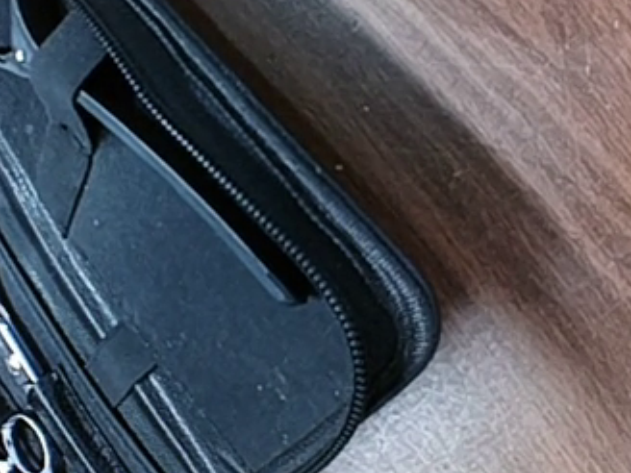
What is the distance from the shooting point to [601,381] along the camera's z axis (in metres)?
0.143

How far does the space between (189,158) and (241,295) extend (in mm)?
39

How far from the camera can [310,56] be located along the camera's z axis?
0.551 ft

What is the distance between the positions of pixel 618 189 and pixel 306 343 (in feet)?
0.264

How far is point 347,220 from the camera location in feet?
0.404

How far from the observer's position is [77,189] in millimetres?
181

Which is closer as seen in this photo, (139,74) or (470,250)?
(139,74)

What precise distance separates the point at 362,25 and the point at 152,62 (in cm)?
5.7

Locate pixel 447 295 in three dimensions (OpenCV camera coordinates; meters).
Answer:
(0.032, 0.014, 0.158)

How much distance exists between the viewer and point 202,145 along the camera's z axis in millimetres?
129

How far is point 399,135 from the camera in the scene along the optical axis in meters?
0.160

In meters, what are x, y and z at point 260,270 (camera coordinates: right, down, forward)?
(-0.011, 0.007, 0.129)

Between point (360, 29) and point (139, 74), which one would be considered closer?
point (139, 74)

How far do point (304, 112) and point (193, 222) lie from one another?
41 millimetres

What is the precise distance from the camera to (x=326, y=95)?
16.7 cm

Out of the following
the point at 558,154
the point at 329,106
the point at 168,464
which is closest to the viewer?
the point at 558,154

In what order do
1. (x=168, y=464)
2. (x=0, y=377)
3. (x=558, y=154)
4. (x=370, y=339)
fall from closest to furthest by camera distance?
1. (x=370, y=339)
2. (x=558, y=154)
3. (x=168, y=464)
4. (x=0, y=377)

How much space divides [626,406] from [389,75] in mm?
100

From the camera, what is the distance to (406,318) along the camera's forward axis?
120mm

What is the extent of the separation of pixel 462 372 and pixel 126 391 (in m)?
0.103

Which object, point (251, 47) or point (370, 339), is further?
point (251, 47)

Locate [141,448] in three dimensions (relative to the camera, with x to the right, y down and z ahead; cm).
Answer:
(-5.5, 6.8, 19.6)

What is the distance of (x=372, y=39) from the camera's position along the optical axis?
160 mm
